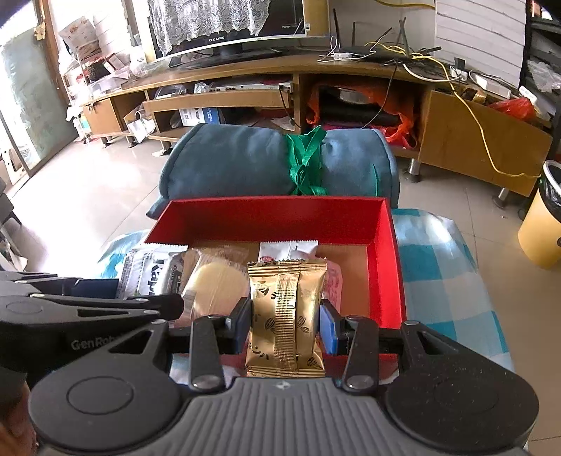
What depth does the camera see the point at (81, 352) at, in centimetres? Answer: about 6.8 cm
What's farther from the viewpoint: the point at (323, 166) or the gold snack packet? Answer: the point at (323, 166)
